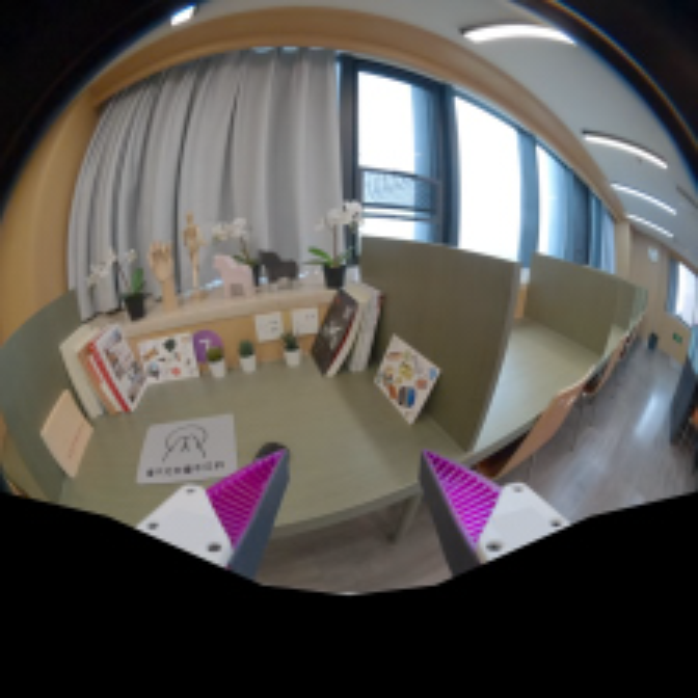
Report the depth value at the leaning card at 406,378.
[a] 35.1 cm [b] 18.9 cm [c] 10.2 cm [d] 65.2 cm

d

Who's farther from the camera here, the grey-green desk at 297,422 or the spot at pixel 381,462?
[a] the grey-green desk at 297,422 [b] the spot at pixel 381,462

a

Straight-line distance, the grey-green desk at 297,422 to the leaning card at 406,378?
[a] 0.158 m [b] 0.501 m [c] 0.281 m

c

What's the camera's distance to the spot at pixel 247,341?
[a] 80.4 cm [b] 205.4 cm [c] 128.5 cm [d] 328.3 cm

a

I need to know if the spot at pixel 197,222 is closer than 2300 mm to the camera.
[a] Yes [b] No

a

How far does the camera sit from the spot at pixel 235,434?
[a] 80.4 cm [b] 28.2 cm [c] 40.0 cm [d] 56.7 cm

d

